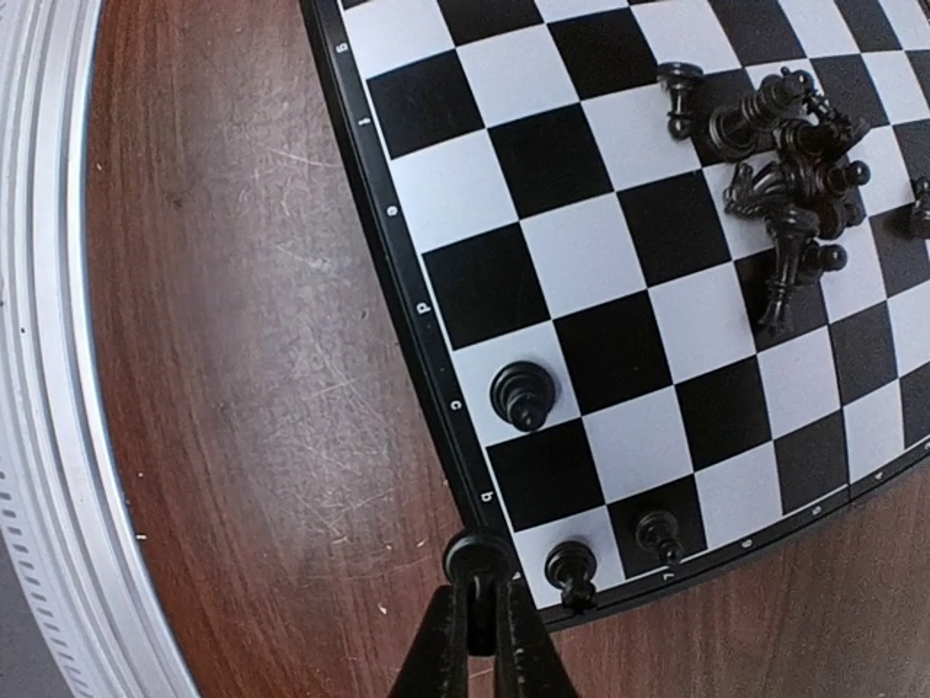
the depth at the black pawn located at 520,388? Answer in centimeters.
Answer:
14.1
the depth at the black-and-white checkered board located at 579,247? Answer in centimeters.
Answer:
14.6
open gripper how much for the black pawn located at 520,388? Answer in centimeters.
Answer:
1.9
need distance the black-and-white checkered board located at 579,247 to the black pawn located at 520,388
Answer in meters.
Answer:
0.046
